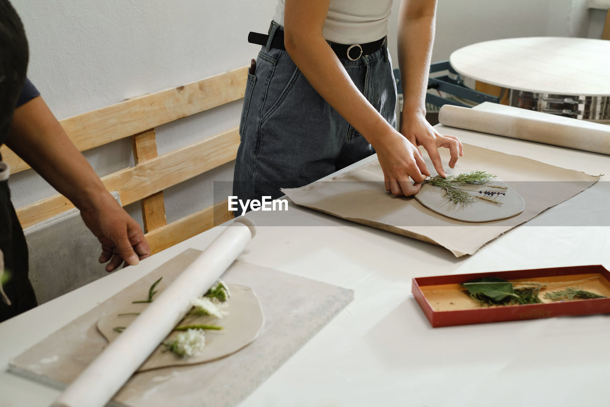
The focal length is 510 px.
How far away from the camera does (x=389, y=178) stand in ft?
3.58

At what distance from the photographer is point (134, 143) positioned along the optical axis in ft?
6.77

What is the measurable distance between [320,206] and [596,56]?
5.87 feet

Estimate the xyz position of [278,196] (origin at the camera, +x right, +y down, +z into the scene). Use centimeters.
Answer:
(-7, -2, 135)

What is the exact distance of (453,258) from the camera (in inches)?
35.9

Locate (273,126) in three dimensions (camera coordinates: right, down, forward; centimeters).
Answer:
(-8, -19, 129)

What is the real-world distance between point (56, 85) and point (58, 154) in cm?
97

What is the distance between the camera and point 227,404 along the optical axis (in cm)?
60

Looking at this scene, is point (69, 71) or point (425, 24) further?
point (69, 71)

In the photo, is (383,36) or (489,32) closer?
(383,36)

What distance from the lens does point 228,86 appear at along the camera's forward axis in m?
2.39

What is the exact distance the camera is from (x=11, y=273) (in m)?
0.89

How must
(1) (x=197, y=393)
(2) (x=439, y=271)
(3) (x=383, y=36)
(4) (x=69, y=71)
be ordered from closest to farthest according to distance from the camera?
1. (1) (x=197, y=393)
2. (2) (x=439, y=271)
3. (3) (x=383, y=36)
4. (4) (x=69, y=71)

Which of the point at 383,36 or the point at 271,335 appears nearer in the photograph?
the point at 271,335

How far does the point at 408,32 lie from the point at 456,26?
7.52 ft

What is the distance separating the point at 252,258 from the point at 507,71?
1575 mm

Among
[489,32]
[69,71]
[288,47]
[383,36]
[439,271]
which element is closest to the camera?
[439,271]

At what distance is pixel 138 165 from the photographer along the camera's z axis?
2.06m

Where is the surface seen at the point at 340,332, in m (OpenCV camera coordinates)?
(0.05, 0.18, 0.73)

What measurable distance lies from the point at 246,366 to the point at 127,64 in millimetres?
1634

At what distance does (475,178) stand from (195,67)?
1504mm

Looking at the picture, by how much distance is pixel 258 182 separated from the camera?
52.6 inches

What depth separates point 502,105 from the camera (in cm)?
166
